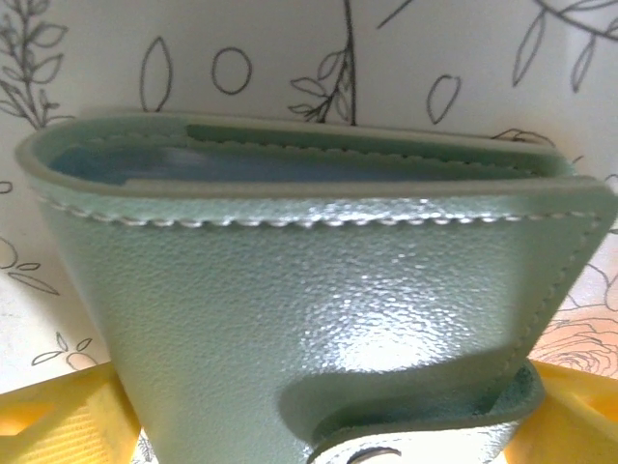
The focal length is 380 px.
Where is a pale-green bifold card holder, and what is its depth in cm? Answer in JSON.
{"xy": [316, 294], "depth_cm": 5.1}
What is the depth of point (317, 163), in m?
0.059
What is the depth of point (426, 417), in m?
0.069
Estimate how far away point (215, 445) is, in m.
0.072
